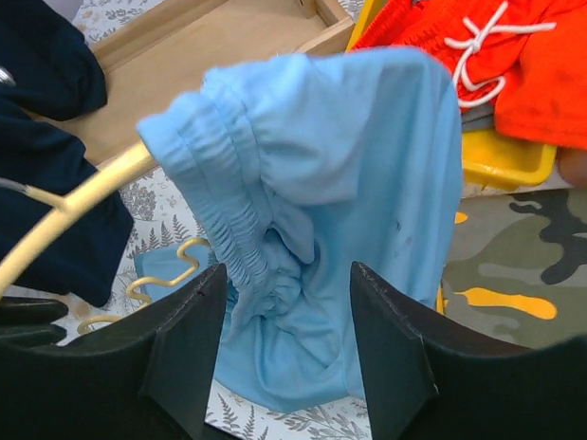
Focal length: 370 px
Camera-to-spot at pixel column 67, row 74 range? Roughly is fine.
57 cm
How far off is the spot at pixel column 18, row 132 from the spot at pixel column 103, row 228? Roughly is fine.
15 cm
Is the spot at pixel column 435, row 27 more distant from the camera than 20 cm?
Yes
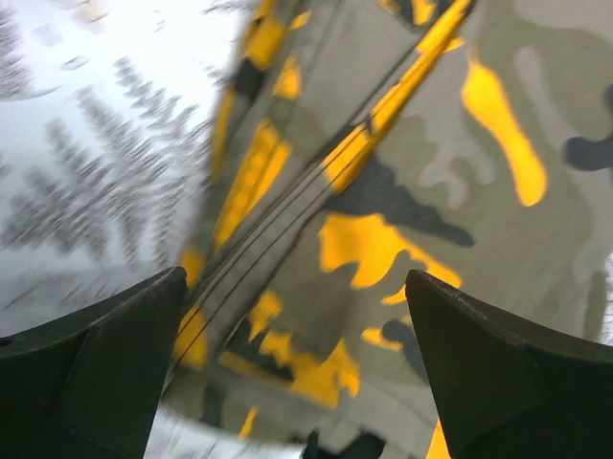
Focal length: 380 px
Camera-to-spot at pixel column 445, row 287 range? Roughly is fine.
12 cm
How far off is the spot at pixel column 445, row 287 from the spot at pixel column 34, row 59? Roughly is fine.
17 cm
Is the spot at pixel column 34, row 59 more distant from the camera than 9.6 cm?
Yes
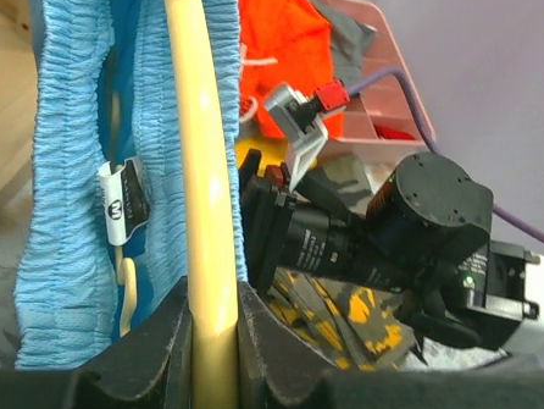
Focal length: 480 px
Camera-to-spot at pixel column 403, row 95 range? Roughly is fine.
89 cm
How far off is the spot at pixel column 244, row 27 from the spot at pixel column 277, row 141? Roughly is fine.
17 cm
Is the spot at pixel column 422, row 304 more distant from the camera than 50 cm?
No
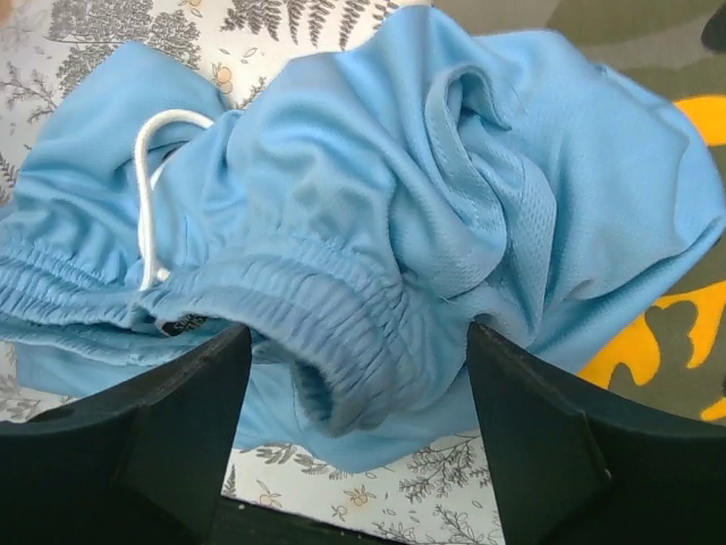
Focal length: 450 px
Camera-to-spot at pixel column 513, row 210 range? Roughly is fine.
14 cm
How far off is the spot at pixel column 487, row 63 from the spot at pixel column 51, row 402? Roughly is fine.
38 cm
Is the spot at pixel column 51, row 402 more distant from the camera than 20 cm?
Yes
